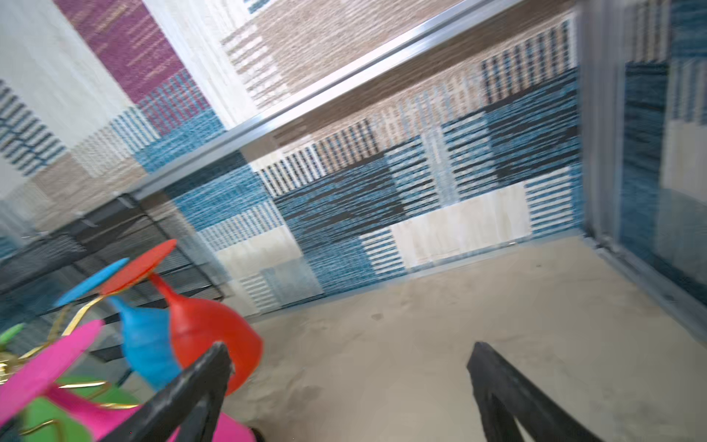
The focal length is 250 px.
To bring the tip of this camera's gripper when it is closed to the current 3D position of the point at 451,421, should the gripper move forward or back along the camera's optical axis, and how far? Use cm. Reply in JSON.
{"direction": "forward", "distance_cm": 20.6}

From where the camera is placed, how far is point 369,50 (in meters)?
0.379

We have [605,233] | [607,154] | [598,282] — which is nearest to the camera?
[598,282]

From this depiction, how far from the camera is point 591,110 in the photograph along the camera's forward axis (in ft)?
1.223

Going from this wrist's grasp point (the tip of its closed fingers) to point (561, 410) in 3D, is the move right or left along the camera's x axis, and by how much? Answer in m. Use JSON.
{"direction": "right", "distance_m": 0.056}

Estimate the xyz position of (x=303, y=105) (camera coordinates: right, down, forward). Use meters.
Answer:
(-0.070, -0.160, 0.377)

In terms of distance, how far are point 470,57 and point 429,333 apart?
40.6cm

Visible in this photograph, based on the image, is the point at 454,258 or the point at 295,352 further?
the point at 454,258

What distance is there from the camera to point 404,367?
1.244ft

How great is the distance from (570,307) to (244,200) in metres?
0.585

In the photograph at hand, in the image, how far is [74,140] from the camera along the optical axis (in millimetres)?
496

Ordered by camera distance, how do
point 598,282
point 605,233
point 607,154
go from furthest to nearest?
point 605,233, point 607,154, point 598,282

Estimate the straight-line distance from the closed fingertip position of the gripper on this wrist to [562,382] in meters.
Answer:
0.338

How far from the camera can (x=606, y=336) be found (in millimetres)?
304

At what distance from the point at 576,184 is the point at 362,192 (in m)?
0.377

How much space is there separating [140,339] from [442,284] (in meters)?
0.478

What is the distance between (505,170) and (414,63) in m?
0.235

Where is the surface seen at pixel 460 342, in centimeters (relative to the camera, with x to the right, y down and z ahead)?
(16.7, 17.4, 37.3)

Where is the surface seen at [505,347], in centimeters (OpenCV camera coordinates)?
(21.4, 16.6, 34.1)

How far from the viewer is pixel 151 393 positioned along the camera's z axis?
58.3cm

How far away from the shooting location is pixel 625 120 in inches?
13.68

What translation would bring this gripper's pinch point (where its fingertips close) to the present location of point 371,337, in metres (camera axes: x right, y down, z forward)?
(0.040, 0.151, 0.353)

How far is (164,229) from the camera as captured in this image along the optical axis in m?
0.591

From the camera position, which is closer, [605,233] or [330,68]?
[330,68]

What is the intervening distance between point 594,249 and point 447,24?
0.400 metres

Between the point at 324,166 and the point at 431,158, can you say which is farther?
the point at 324,166

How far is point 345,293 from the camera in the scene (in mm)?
584
